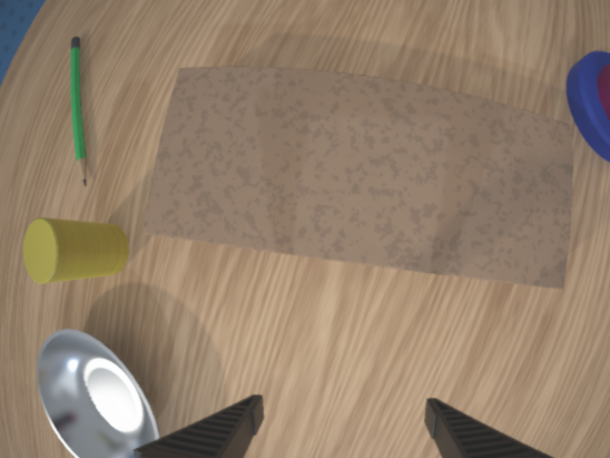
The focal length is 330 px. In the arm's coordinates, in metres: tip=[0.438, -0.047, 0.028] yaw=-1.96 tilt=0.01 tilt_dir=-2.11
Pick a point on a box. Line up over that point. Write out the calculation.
Box: at (364, 174)
Where the gripper would land: (344, 356)
Gap right in the picture: about 0.009 m
Gap up in the picture: about 0.098 m
Picture right, in the arm's axes = (cos(yaw), sin(yaw)) = (cos(-1.96), sin(-1.96)) = (-0.379, -0.925)
Picture up, in the arm's axes = (-sin(yaw), cos(yaw)) = (0.925, -0.379)
Move = gap right * picture right + gap up * picture up = 0.009 * (-0.379, -0.925) + 0.098 * (0.925, -0.379) = (0.087, -0.045) m
New position = tip + move = (0.438, -0.047) + (0.087, -0.045) = (0.525, -0.092) m
Distance to move = sqrt(0.087^2 + (-0.045)^2) = 0.098 m
Lined up before the move (within 0.02 m)? 0.098 >= 0.02, so no
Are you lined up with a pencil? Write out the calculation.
Pencil: at (77, 107)
Where the gripper would land: (344, 356)
Gap right in the picture: about -0.206 m
Gap up in the picture: about 0.166 m
Picture right, in the arm's axes = (cos(yaw), sin(yaw)) = (cos(-1.96), sin(-1.96)) = (-0.379, -0.925)
Picture up, in the arm's axes = (-sin(yaw), cos(yaw)) = (0.925, -0.379)
Move = gap right * picture right + gap up * picture up = -0.206 * (-0.379, -0.925) + 0.166 * (0.925, -0.379) = (0.232, 0.128) m
New position = tip + move = (0.438, -0.047) + (0.232, 0.128) = (0.670, 0.081) m
Distance to move = sqrt(0.232^2 + 0.128^2) = 0.265 m
Lined up (within 0.02 m)? 0.265 >= 0.02, so no
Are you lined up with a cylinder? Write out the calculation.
Cylinder: at (72, 250)
Where the gripper would land: (344, 356)
Gap right in the picture: about -0.142 m
Gap up in the picture: about 0.061 m
Picture right, in the arm's axes = (cos(yaw), sin(yaw)) = (cos(-1.96), sin(-1.96)) = (-0.379, -0.925)
Picture up, in the arm's axes = (-sin(yaw), cos(yaw)) = (0.925, -0.379)
Move = gap right * picture right + gap up * picture up = -0.142 * (-0.379, -0.925) + 0.061 * (0.925, -0.379) = (0.110, 0.108) m
New position = tip + move = (0.438, -0.047) + (0.110, 0.108) = (0.548, 0.061) m
Distance to move = sqrt(0.110^2 + 0.108^2) = 0.154 m
Lined up (within 0.02 m)? 0.154 >= 0.02, so no
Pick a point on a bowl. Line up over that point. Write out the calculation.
Bowl: at (95, 403)
Where the gripper would land: (344, 356)
Gap right in the picture: about -0.189 m
Gap up in the picture: about -0.057 m
Picture right, in the arm's axes = (cos(yaw), sin(yaw)) = (cos(-1.96), sin(-1.96)) = (-0.379, -0.925)
Picture up, in the arm's axes = (-sin(yaw), cos(yaw)) = (0.925, -0.379)
Move = gap right * picture right + gap up * picture up = -0.189 * (-0.379, -0.925) + (-0.057) * (0.925, -0.379) = (0.019, 0.196) m
New position = tip + move = (0.438, -0.047) + (0.019, 0.196) = (0.457, 0.149) m
Distance to move = sqrt(0.019^2 + 0.196^2) = 0.197 m
Lined up before the move (within 0.02 m)? 0.197 >= 0.02, so no
